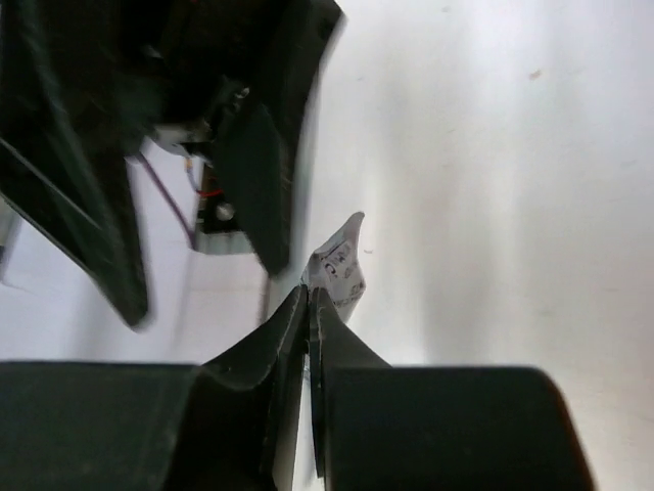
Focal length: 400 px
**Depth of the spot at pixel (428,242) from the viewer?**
34.0 cm

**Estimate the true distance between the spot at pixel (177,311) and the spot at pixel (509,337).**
33.3 cm

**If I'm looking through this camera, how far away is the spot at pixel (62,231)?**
14.0 cm

